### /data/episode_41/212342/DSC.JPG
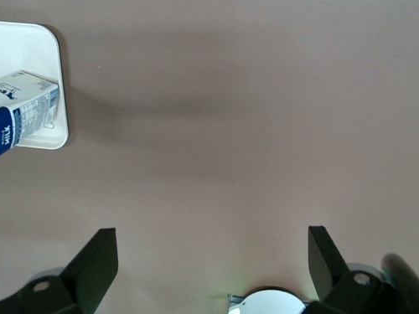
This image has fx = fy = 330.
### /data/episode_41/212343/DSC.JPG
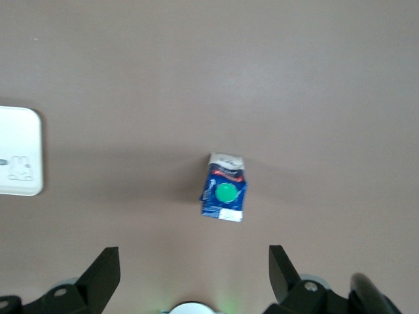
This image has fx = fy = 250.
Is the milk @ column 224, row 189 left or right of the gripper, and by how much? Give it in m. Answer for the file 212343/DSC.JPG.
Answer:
0.037 m right
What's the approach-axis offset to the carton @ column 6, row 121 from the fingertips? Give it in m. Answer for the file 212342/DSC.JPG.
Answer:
approximately 0.277 m
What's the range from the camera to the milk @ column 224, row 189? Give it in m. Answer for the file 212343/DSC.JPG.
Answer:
approximately 0.432 m
